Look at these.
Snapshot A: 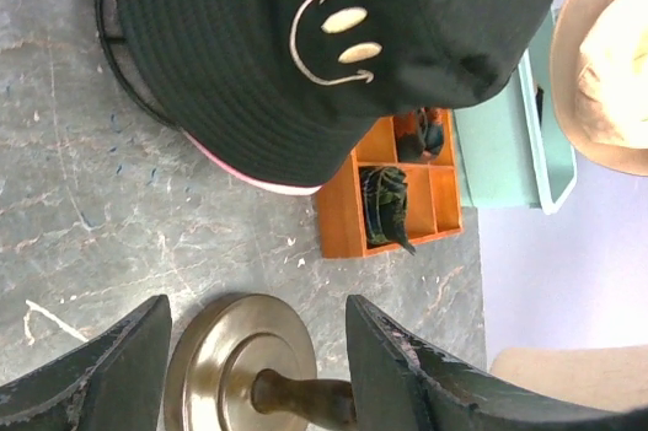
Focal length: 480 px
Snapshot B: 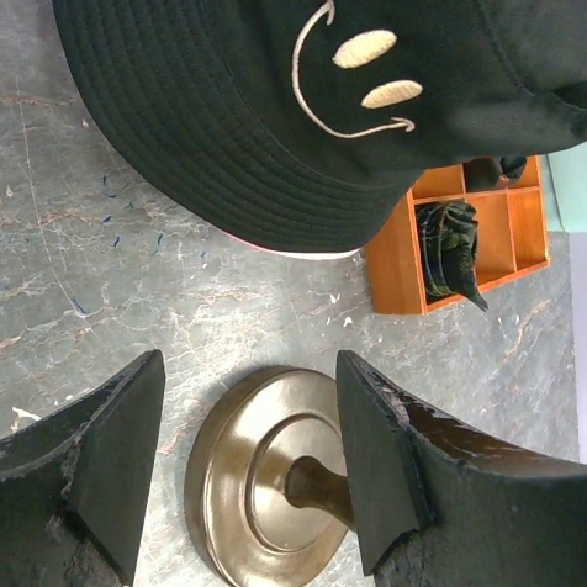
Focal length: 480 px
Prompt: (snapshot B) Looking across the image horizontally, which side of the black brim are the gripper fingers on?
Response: Right

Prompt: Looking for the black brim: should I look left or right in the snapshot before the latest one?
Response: Left

